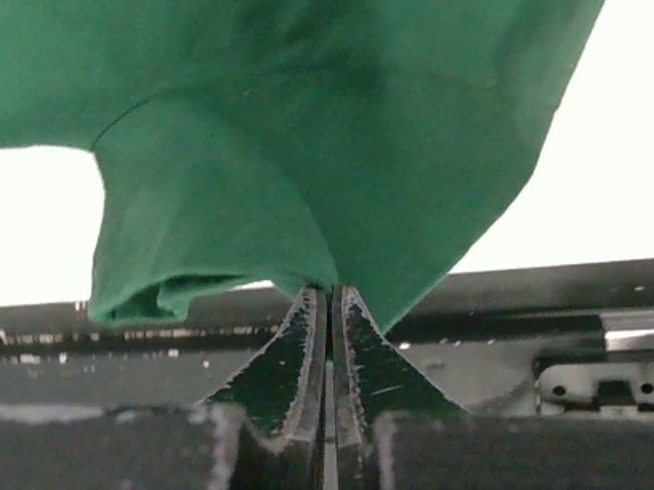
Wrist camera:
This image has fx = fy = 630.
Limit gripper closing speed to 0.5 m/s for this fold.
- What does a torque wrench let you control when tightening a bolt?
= How much torque is applied
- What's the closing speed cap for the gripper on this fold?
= The gripper closing speed is capped at 0.5 m/s.
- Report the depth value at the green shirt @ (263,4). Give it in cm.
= 26.6
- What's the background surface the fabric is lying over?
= It's over a bright white surface with a dark edge along the near side.
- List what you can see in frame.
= Green garment, gripper fingers, white surface, dark rail-like edge, metal bracket
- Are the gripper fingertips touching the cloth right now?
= Yes, the fingertips meet at the edge of the fabric.
